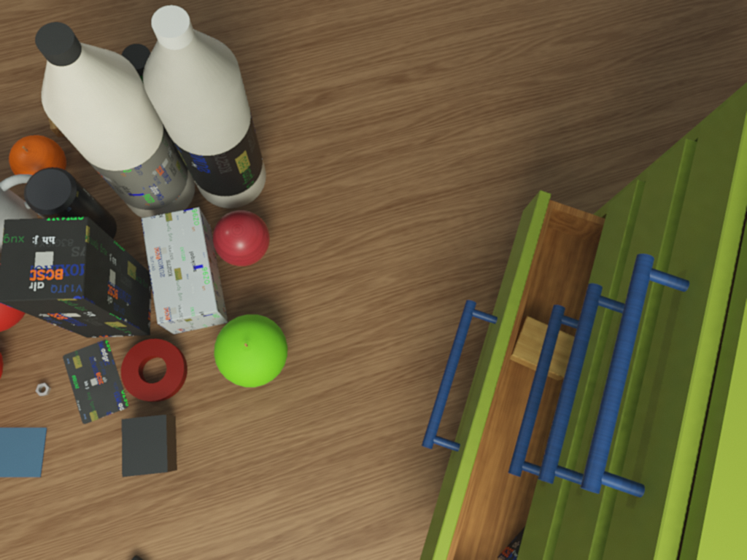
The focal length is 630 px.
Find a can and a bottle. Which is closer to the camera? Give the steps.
Can: at (65, 199), depth ≈ 65.3 cm
Bottle: at (204, 109), depth ≈ 57.3 cm
Depths: 57.3 < 65.3
Closer to the camera: bottle
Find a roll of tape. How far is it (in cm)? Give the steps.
Pixel: (138, 364)
Edge pixels: (121, 370), (187, 370)
Size in pixels = 187 − 121 = 66 px
Real size ≈ 7.4 cm
Distance from the camera = focal length × real size ÷ size in pixels = 630 × 7.4 ÷ 66 = 70.6 cm
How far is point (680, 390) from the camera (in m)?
0.375
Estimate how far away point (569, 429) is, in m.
0.532
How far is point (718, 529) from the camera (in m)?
0.329
